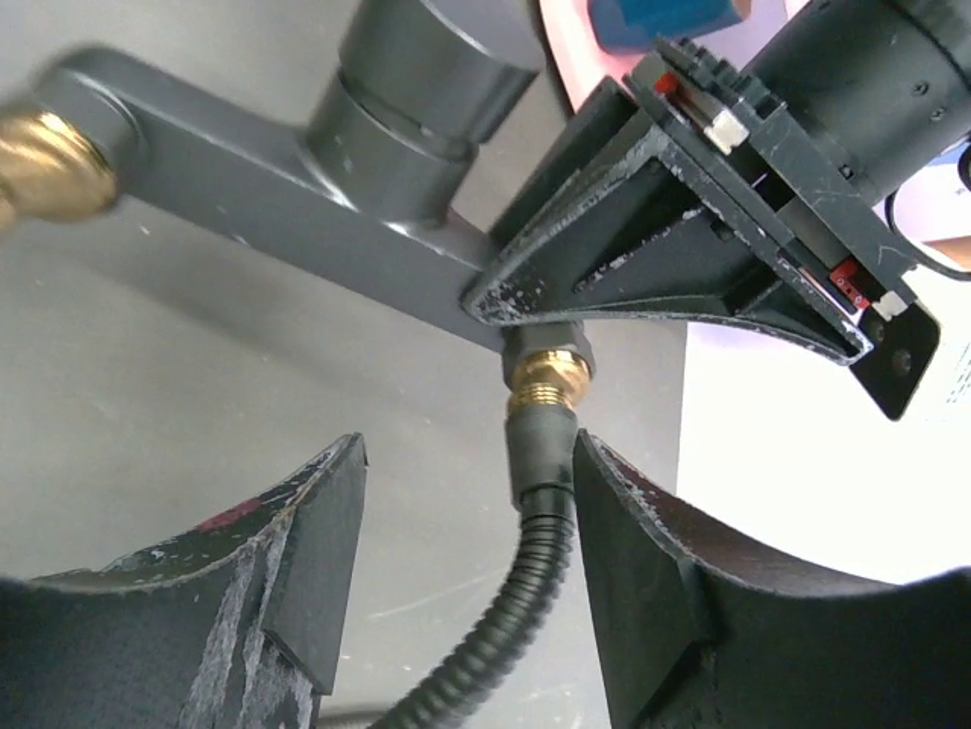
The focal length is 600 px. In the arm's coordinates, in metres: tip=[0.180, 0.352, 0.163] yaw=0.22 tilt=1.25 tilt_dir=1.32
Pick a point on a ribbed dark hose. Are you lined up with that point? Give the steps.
Ribbed dark hose: at (483, 659)
Where the gripper would land if lowered straight down: (170, 448)
Gap right in the image ≈ -0.011 m, after correcting for the viewing angle (in raw pixels, the point is right of the landing spot)
Gap up in the image ≈ -0.045 m
Image right, in the arm's axes = (cos(yaw), sin(yaw)) = (cos(0.22), sin(0.22)) = (0.976, 0.218)
Image up, in the arm's axes = (-sin(yaw), cos(yaw)) = (-0.218, 0.976)
Move = gap right × image right + gap up × image up = -0.011 × (0.976, 0.218) + (-0.045) × (-0.218, 0.976) = (-0.001, -0.046) m
Goal = tip + move = (0.180, 0.352) + (-0.001, -0.046) = (0.179, 0.306) m
Length of the move = √((-0.001)² + (-0.046)²) = 0.046 m
Lined up (within 0.02 m)? 0.046 ≥ 0.02, so no
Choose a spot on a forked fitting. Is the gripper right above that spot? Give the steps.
Forked fitting: at (55, 178)
Where the gripper would land if lowered straight down: (170, 448)
Gap right in the image ≈ -0.073 m
Gap up in the image ≈ 0.061 m
Image right, in the arm's axes = (cos(yaw), sin(yaw)) = (cos(0.22), sin(0.22)) = (0.976, 0.218)
Image up, in the arm's axes = (-sin(yaw), cos(yaw)) = (-0.218, 0.976)
Move = gap right × image right + gap up × image up = -0.073 × (0.976, 0.218) + 0.061 × (-0.218, 0.976) = (-0.085, 0.044) m
Goal = tip + move = (0.180, 0.352) + (-0.085, 0.044) = (0.095, 0.396) m
Length of the move = √((-0.085)² + 0.044²) = 0.096 m
Lined up (within 0.02 m)? 0.096 ≥ 0.02, so no
